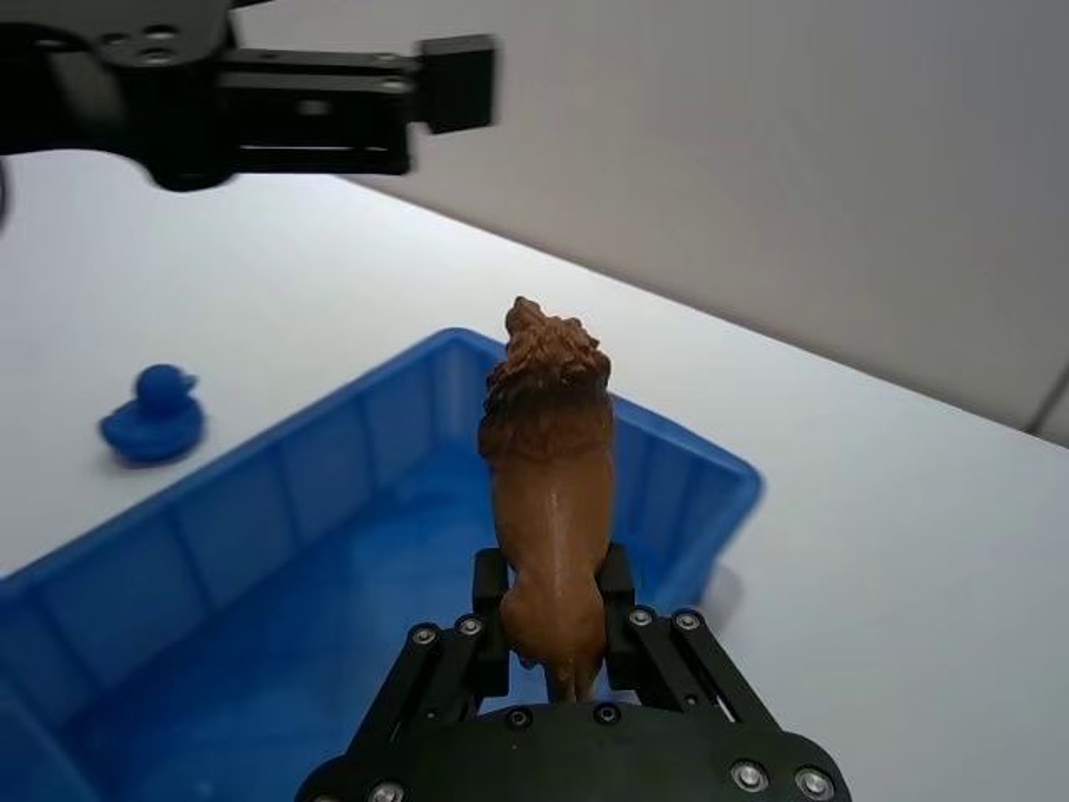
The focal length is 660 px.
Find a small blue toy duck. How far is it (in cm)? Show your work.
Position in the image: (156, 416)
Edges: (124, 463), (194, 378)
Size in the image = sqrt((194 - 124)^2 + (463 - 378)^2) = 110 px
Actual size ≈ 5.8 cm
Depth = focal length * actual size / size in the image = 660 * 5.8 / 110 = 34.8 cm
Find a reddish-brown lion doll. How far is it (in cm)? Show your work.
Position in the image: (550, 453)
Edges: (547, 314), (547, 674)
Size in the image = 674 - 314 = 360 px
Actual size ≈ 8.5 cm
Depth = focal length * actual size / size in the image = 660 * 8.5 / 360 = 15.6 cm
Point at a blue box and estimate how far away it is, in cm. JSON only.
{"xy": [702, 460], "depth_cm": 28.5}
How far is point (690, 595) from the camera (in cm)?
23.3
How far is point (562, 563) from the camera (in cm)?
15.1
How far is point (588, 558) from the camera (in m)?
0.15
